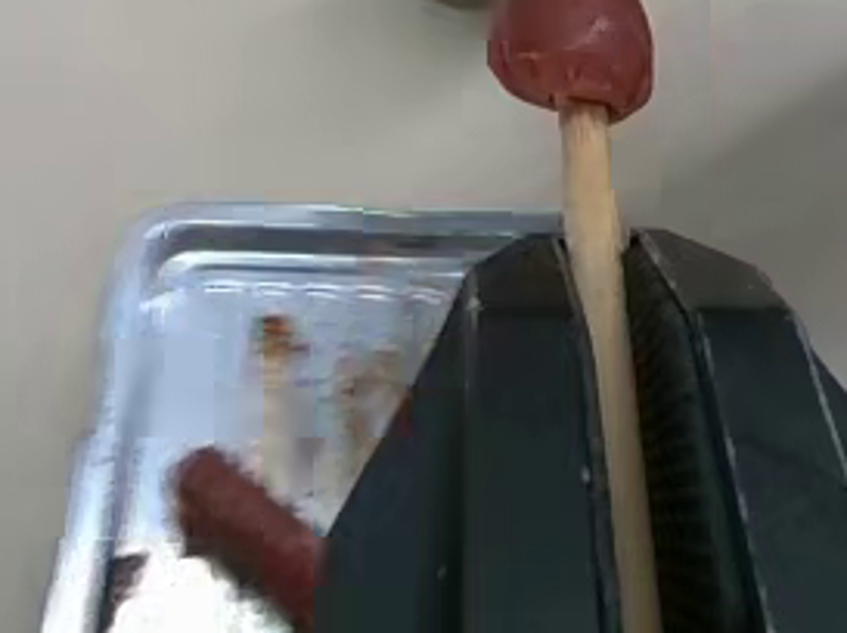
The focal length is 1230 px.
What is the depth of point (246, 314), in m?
0.30
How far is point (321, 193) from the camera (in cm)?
33.5
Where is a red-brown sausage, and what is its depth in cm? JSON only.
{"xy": [234, 516], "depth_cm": 25.1}
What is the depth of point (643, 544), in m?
0.07
